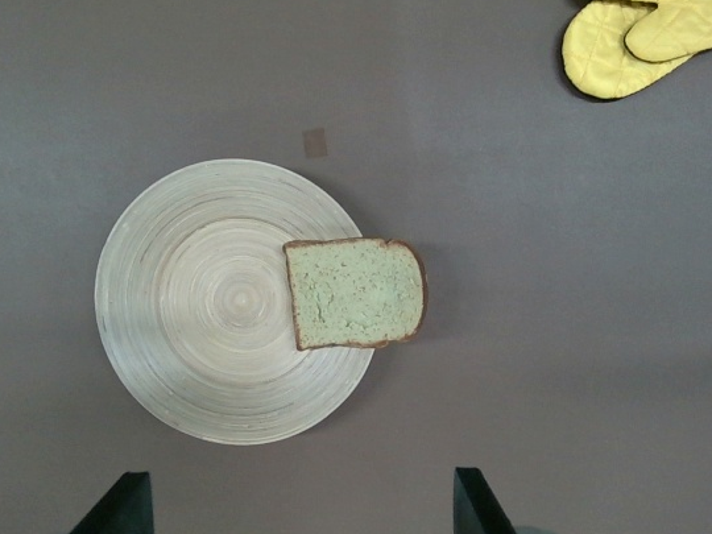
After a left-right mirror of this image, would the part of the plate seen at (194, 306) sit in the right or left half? right
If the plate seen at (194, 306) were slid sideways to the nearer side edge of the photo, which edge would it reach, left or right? left
